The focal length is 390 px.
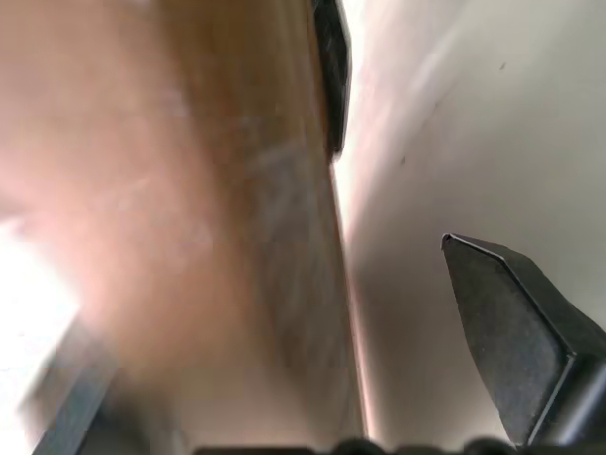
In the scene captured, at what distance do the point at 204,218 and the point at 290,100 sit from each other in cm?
2.9

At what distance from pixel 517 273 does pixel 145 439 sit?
7.2 centimetres

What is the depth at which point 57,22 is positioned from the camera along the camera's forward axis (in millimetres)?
47

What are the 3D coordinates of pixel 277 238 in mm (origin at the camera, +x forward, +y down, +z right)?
(79, 2, -5)

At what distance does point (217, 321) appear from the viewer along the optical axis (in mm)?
74

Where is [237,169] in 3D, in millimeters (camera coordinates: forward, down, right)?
(62, -9, -10)

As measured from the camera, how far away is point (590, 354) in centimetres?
5.8

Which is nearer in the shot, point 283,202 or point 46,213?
point 46,213

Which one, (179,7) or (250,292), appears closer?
(179,7)

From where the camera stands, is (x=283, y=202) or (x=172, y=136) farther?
(x=283, y=202)

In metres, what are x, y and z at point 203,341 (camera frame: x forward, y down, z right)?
(0.075, 0.022, -0.019)

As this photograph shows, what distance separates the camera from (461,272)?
9.0 cm

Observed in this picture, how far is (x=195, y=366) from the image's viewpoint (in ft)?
0.25

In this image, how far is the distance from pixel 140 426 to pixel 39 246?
33mm

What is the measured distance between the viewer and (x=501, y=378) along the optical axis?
7.5 centimetres

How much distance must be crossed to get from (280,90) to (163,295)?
0.130 ft

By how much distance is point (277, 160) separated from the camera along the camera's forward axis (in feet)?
0.24

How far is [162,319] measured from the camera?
61 millimetres

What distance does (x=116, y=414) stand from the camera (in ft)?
0.19

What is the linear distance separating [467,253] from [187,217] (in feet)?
0.21

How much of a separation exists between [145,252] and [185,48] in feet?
0.10
